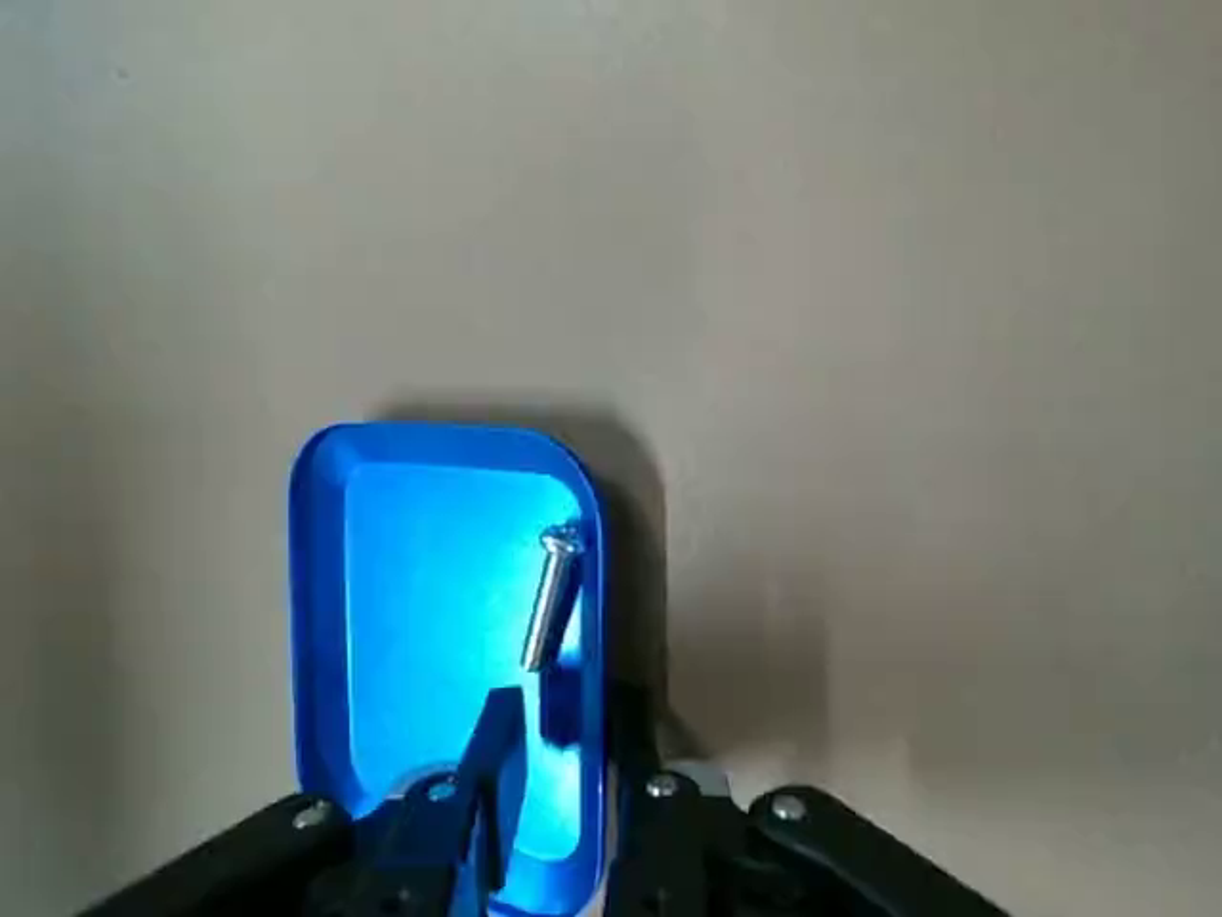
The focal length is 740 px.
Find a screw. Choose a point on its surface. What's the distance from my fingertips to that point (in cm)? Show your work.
Where the fingertips would meet: pixel (572, 721), depth: about 15.6 cm
Screw: pixel (562, 539), depth: about 15.4 cm
Ahead = object depth - fingertip depth = 15.4 - 15.6 = -0.2 cm
Right of the fingertips: about -0.2 cm
Down from the fingertips: about -3.8 cm
Straight-line distance = sqrt(ahead^2 + right^2 + down^2) = sqrt((-0.2)^2 + (-0.2)^2 + (-3.8)^2) = 3.8 cm
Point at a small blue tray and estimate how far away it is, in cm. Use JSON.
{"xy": [417, 520], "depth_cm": 17.6}
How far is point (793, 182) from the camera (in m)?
0.136
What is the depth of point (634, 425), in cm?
15.5
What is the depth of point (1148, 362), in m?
0.114
